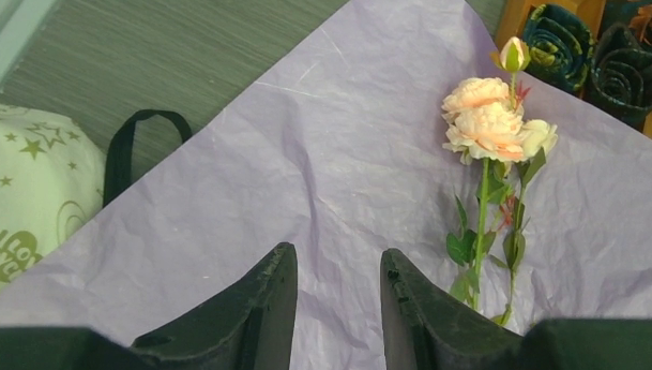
The distance between the lens and the point at column 625, row 49 is 0.47 m.
The distance between the lens and the point at column 306, row 369 is 0.34 m.
The distance between the lens and the point at column 472, row 113 is 0.41 m.
The distance between the lens and the point at column 560, row 19 is 0.47 m.
